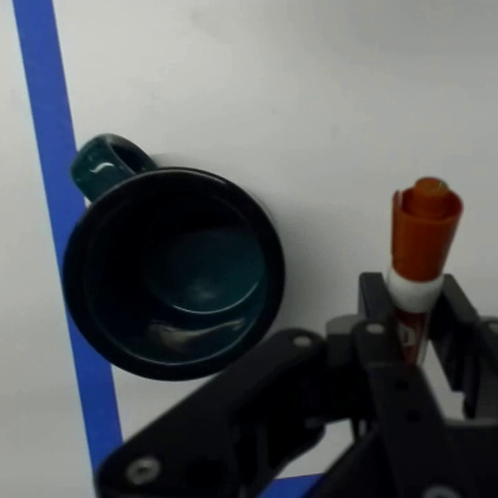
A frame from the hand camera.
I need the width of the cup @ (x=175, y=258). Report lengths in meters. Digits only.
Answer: 0.102
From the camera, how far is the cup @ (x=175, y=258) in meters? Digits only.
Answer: 0.320
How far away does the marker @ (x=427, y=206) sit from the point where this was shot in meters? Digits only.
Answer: 0.138
